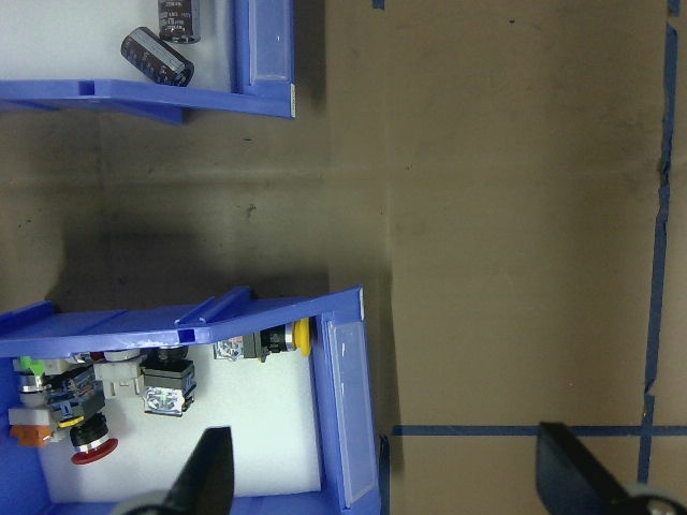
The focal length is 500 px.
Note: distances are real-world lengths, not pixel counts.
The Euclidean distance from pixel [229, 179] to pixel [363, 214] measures 0.122 m.
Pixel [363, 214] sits 0.436 m from the camera.
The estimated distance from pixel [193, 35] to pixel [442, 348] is 0.336 m.
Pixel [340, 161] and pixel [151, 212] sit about 0.177 m from each other.
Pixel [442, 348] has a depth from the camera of 0.449 m.
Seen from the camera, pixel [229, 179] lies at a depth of 0.439 m.
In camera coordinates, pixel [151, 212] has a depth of 0.447 m.
